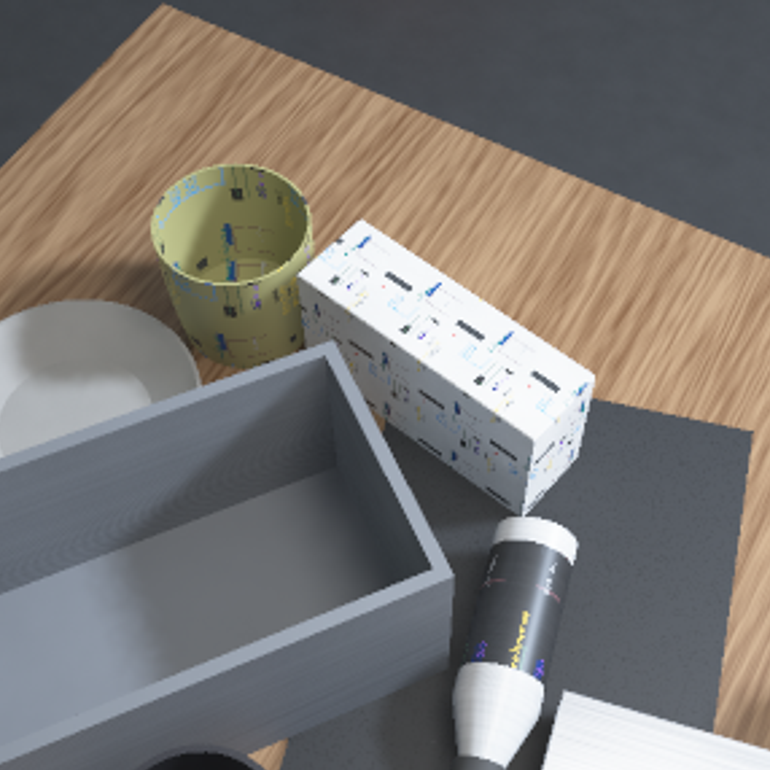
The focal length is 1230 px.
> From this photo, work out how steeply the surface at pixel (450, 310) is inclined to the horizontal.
Roughly 0 deg
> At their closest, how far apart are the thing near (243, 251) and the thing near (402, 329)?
Roughly 9 mm
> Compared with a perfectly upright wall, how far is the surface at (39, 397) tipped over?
Roughly 90 deg
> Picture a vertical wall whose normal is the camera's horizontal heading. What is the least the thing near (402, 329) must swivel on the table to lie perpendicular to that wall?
Roughly 47 deg
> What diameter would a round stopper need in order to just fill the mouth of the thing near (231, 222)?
Roughly 91 mm
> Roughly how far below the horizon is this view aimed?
Roughly 56 deg
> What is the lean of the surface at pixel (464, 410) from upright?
Roughly 1 deg
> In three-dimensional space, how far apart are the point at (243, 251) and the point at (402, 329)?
Roughly 179 mm
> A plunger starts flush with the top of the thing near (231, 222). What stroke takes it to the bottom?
Roughly 83 mm
